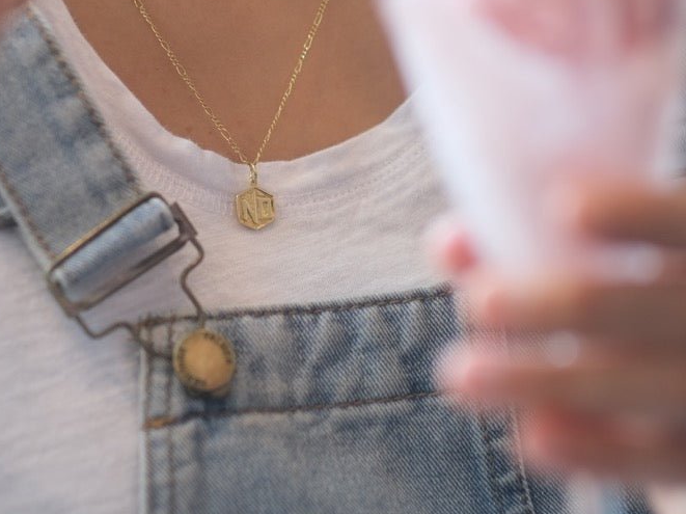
What depth would a depth sensor at the camera report for pixel x=436, y=29? No need to be exact.
Approximately 408 mm
Is pixel x=518, y=76 nearer to the camera than the metal clasp at x=128, y=273, or the other way round?
Pixel x=518, y=76
how far away is the gold necklace at x=254, y=195 from the metal clasp at x=128, y=273
No need to be exact.
Approximately 53 mm
Range to the gold necklace? No need to be exact.
Approximately 602 mm
Taking depth into account, what's the distance between pixel x=518, y=76 and the metal overall buckle at x=191, y=351? No need to be exact.
Approximately 192 mm
How far apart are pixel x=436, y=29 and pixel x=400, y=372 in real space, point to point? No need to be exact.
Approximately 193 mm
how far away is the metal overall buckle at x=191, y=351 from the camera in this shot
No need to be exact.
Approximately 568 mm
